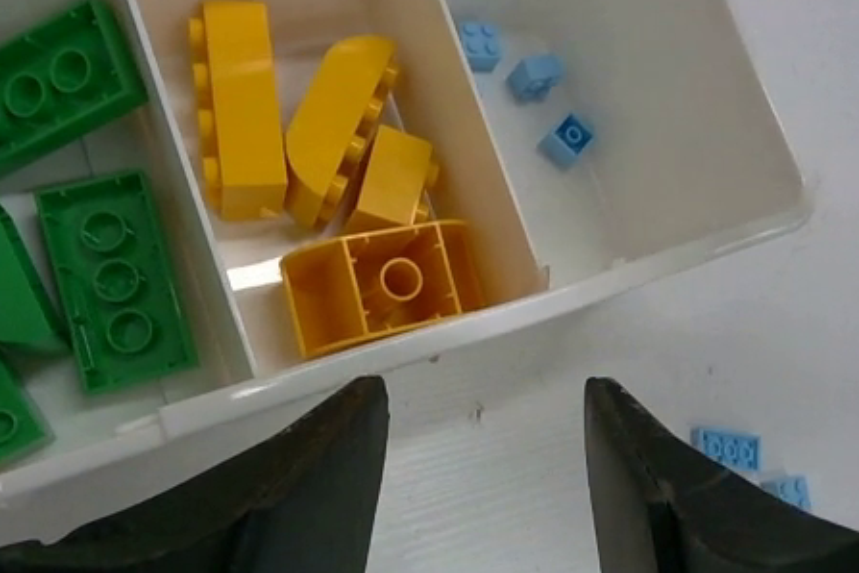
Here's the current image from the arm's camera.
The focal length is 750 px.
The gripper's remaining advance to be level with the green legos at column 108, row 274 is 7.1 cm.
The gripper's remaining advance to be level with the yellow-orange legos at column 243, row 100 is 11.4 cm.
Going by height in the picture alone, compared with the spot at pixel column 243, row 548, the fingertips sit higher.
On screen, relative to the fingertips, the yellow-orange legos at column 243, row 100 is higher.
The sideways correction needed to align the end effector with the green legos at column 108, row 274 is 12.0 cm to the left.
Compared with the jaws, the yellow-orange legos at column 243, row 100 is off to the left.
